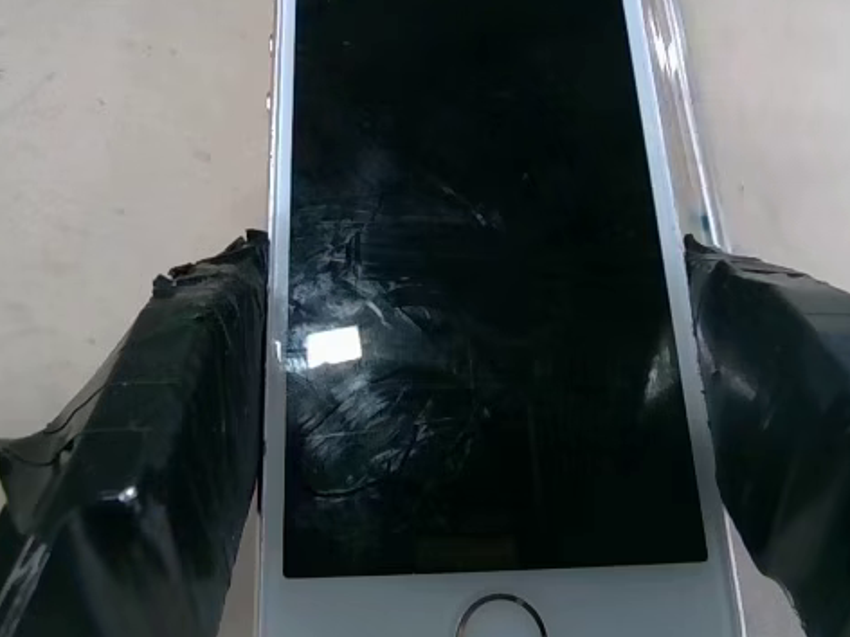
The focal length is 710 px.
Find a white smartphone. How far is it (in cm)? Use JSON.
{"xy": [490, 450], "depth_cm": 8.5}
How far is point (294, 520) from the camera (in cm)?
8.3
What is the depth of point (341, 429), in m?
0.086
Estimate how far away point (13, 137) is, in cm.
11.6
